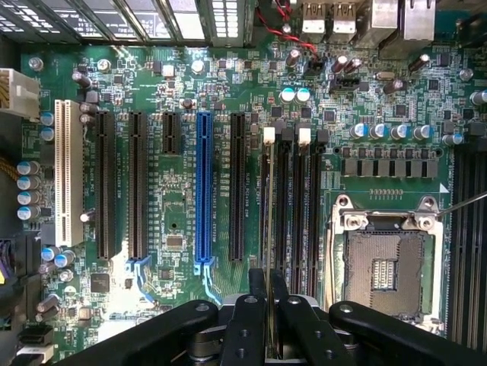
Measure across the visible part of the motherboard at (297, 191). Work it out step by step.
Physical size ≈ 26.8 cm
Opposite edges: (31, 202), (452, 186)
Size in pixels = √((452 − 31)² + (202 − 186)²) = 421 px
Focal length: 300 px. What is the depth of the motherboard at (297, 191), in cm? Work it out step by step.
Distance from the camera = focal length × physical size ÷ size in pixels = 300 × 26.8 ÷ 421 = 19.1 cm
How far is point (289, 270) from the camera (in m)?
0.19
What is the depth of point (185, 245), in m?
0.19
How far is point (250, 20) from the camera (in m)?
0.16
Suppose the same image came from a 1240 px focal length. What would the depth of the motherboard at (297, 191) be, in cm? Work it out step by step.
Distance from the camera = focal length × physical size ÷ size in pixels = 1240 × 26.8 ÷ 421 = 78.9 cm
